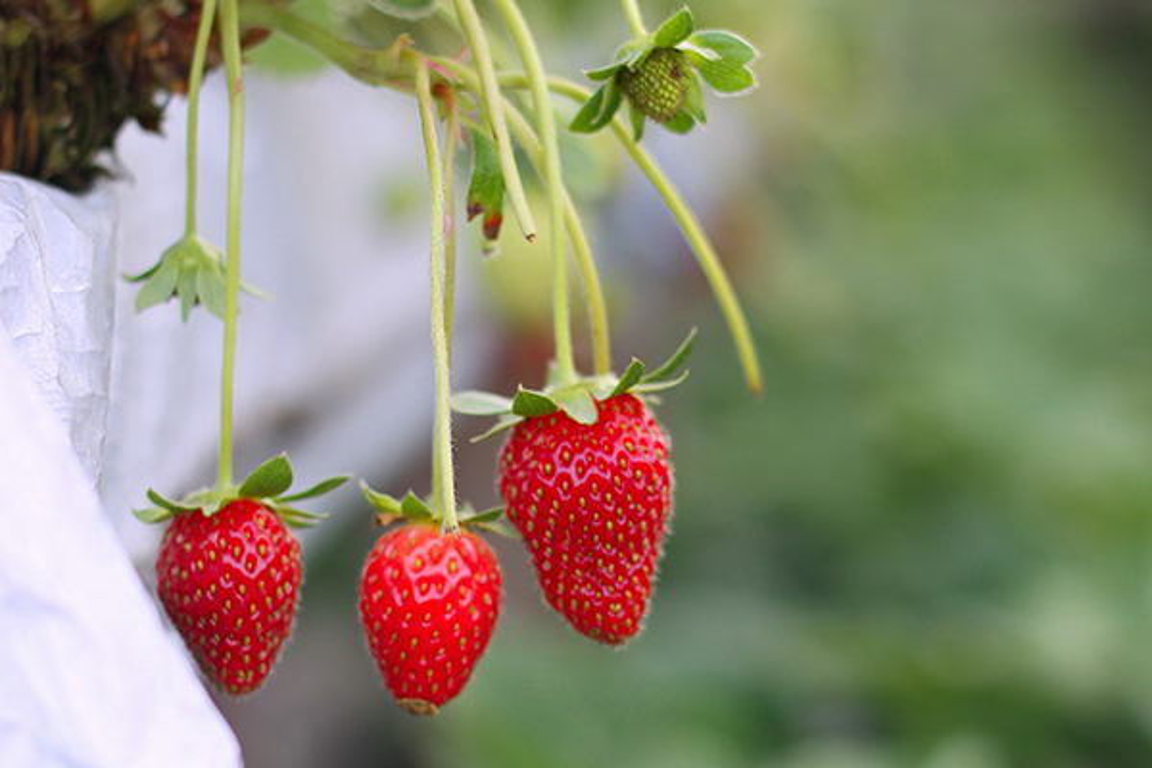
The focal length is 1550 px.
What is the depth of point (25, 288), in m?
0.236
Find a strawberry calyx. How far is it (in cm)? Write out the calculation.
Pixel: (573, 394)
Edge pixels: (454, 409), (686, 369)
Span in the image = sqrt((686 - 454)^2 + (409 - 369)^2) = 235 px
True span ≈ 4.1 cm
Depth = focal length * true span / span in the image = 1550 * 4.1 / 235 = 27.0 cm
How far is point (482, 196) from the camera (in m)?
0.263
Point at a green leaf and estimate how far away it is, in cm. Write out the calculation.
Pixel: (486, 185)
Edge pixels: (482, 131), (490, 239)
Span in the image = sqrt((490 - 482)^2 + (239 - 131)^2) = 108 px
True span ≈ 1.8 cm
Depth = focal length * true span / span in the image = 1550 * 1.8 / 108 = 25.8 cm
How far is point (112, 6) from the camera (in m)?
0.263
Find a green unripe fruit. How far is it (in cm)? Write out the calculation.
Pixel: (657, 83)
Edge pixels: (636, 106), (682, 52)
Span in the image = sqrt((682 - 636)^2 + (106 - 52)^2) = 71 px
True span ≈ 1.2 cm
Depth = focal length * true span / span in the image = 1550 * 1.2 / 71 = 26.2 cm
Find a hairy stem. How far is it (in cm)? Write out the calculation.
Pixel: (436, 298)
Edge pixels: (417, 56), (448, 532)
Span in the image = sqrt((448 - 417)^2 + (532 - 56)^2) = 477 px
True span ≈ 7.4 cm
Depth = focal length * true span / span in the image = 1550 * 7.4 / 477 = 24.0 cm
